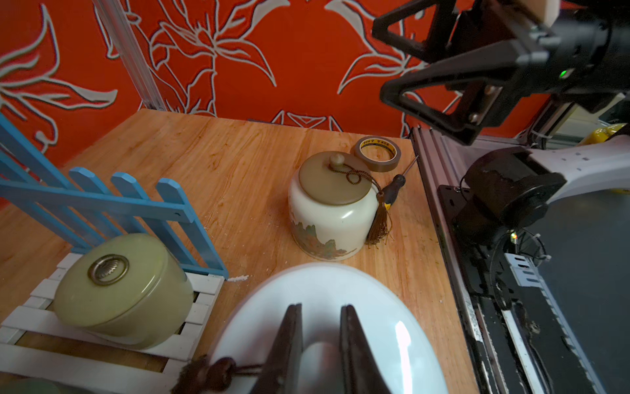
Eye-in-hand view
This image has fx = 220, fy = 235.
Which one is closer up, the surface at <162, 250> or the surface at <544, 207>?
the surface at <162, 250>
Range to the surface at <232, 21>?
around 49.4 cm
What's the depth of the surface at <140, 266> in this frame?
around 19.2 cm
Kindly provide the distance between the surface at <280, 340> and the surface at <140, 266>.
around 18.9 cm
